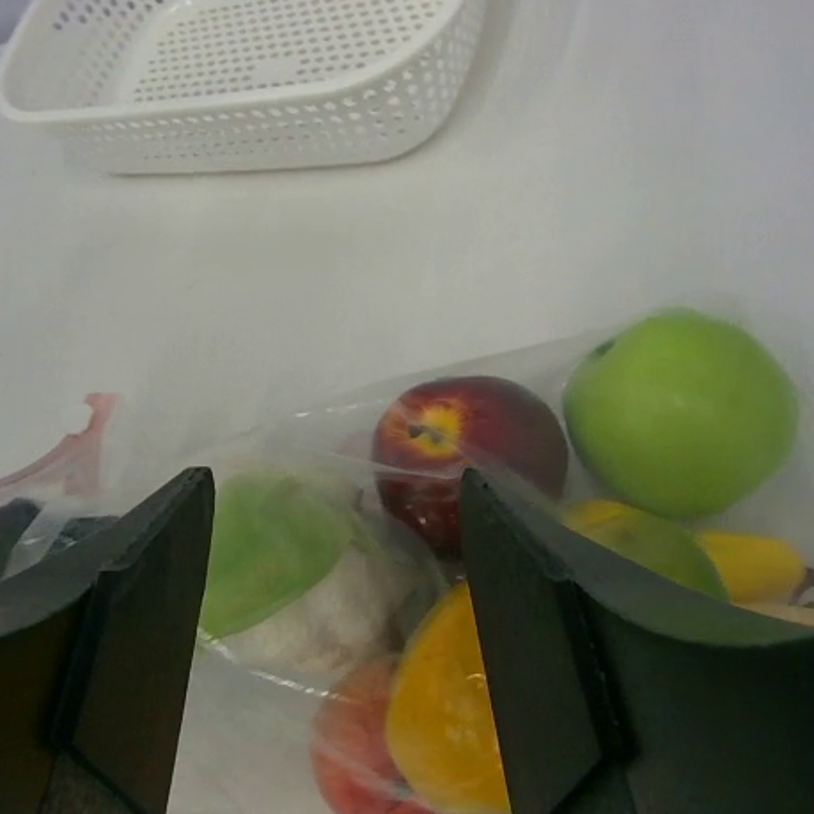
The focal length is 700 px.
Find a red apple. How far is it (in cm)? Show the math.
Position in the image: (454, 422)
Edges: (382, 501), (549, 407)
Size in the image = √((549 − 382)² + (501 − 407)²) = 192 px
Actual size ≈ 7.5 cm
Distance from the camera = focal length × actual size / size in the image = 700 × 7.5 / 192 = 27.3 cm
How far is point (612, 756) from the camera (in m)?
0.068
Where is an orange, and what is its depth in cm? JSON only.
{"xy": [444, 747], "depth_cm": 19.9}
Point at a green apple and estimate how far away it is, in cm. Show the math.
Position in the image: (680, 407)
Edges: (609, 340), (756, 487)
Size in the image = √((756 − 609)² + (487 − 340)²) = 208 px
Actual size ≈ 7.3 cm
Distance from the camera = focal length × actual size / size in the image = 700 × 7.3 / 208 = 24.6 cm
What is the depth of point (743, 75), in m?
0.374
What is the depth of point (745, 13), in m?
0.391
